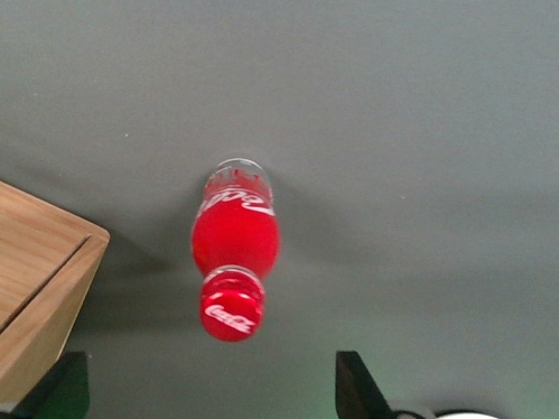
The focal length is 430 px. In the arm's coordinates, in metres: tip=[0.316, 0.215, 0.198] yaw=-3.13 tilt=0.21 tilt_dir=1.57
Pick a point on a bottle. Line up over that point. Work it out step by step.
Bottle: pixel (234, 234)
Spot straight below the gripper: (210, 318)
Error right in the picture ≈ 0.010 m
Error up in the picture ≈ 0.017 m
Picture right, in the arm's axes = (cos(yaw), sin(yaw)) = (cos(-3.13), sin(-3.13)) = (-1.000, -0.012)
Picture up, in the arm's axes = (-sin(yaw), cos(yaw)) = (0.012, -1.000)
Move = error right × picture right + error up × picture up = 0.010 × (-1.000, -0.012) + 0.017 × (0.012, -1.000) = (-0.010, -0.017) m
Target = tip + move = (0.316, 0.215) + (-0.010, -0.017) = (0.306, 0.198) m
Length of the move = √((-0.010)² + (-0.017)²) = 0.01972 m
Lined up before moving (within 0.02 m)? 0.01972 < 0.02, so yes
